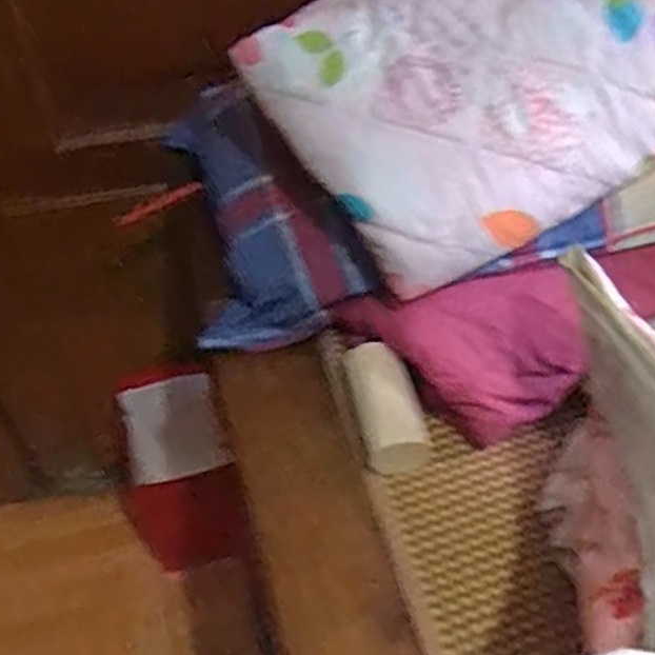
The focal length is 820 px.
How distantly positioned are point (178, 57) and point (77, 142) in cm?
17.4

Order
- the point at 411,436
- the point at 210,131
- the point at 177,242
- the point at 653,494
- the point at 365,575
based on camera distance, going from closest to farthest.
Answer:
the point at 653,494 → the point at 365,575 → the point at 411,436 → the point at 210,131 → the point at 177,242

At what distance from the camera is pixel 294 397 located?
0.850 metres

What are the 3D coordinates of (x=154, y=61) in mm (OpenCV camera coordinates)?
(-220, -338, 1042)

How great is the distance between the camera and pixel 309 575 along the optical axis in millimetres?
741

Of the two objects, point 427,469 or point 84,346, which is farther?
point 84,346

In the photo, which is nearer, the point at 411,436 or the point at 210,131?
the point at 411,436

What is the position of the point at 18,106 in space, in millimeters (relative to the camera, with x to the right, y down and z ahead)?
(-354, -254, 948)

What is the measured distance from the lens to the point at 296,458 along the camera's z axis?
81.4cm

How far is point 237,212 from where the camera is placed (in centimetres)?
90.9

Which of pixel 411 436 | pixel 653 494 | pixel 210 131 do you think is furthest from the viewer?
pixel 210 131

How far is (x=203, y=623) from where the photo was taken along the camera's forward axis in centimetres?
132.3

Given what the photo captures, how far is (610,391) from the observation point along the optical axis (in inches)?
24.72

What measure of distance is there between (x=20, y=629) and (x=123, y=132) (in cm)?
81.4

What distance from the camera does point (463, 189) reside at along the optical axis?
755mm

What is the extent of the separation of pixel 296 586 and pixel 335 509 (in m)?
0.078

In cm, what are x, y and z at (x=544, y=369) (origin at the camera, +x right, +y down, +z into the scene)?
(21.3, 4.1, 79.3)

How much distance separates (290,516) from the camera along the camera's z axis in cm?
78.1

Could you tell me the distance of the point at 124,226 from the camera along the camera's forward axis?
108.0 centimetres

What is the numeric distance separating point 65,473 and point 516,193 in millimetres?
992

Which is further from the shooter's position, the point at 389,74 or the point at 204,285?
the point at 204,285

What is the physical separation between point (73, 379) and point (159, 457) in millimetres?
227

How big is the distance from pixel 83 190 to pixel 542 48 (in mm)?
563
